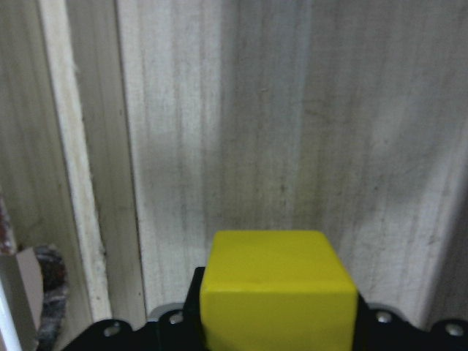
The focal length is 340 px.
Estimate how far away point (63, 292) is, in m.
0.12
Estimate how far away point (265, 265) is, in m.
0.13
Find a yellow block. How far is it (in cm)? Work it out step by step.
Pixel: (278, 292)
Opposite edges: (201, 291), (357, 291)
Span in the image = 357 − 201 = 156 px
Real span ≈ 5.2 cm
Distance from the camera = focal length × real span / span in the image = 340 × 5.2 / 156 = 11.3 cm
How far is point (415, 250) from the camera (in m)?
0.17
